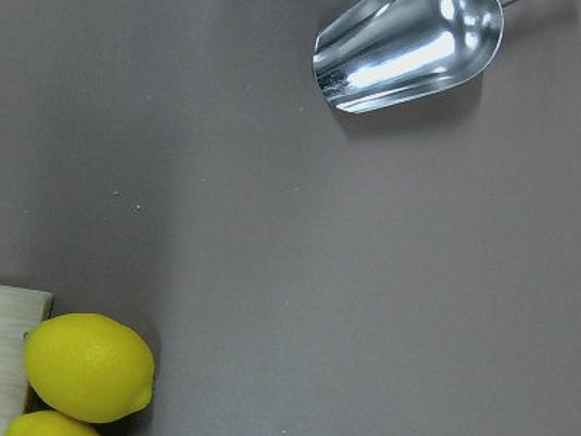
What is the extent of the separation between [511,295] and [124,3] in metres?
0.38

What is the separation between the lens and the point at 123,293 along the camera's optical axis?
0.51 meters

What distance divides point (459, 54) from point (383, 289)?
19.1 cm

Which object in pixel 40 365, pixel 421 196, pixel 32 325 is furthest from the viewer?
pixel 421 196

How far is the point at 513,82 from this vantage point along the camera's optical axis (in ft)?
1.75

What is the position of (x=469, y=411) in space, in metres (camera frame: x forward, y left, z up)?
(0.516, -0.138, -0.150)

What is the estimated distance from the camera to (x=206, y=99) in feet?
1.73

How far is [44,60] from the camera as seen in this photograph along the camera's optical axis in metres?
0.52

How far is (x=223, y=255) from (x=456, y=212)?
18.5cm

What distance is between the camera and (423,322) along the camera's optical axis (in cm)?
51.9

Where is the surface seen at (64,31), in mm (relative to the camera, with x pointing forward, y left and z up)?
(526, 170, 142)

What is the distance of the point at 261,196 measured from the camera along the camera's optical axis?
52.2cm

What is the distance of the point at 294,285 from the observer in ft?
1.70

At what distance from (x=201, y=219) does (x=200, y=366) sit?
0.357 feet

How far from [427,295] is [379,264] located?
1.77 inches

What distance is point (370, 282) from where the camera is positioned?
0.52 metres

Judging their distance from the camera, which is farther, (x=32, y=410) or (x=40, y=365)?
(x=32, y=410)

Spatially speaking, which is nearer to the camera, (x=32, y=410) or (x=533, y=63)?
(x=32, y=410)

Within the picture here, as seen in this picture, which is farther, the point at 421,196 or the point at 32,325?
the point at 421,196

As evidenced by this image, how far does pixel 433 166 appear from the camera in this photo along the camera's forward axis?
52.8 cm

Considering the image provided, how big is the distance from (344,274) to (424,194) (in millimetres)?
90

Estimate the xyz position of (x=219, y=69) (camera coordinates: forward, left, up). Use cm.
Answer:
(52.8, 5.5, 11.6)

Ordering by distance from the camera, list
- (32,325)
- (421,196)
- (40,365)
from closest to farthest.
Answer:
(40,365), (32,325), (421,196)
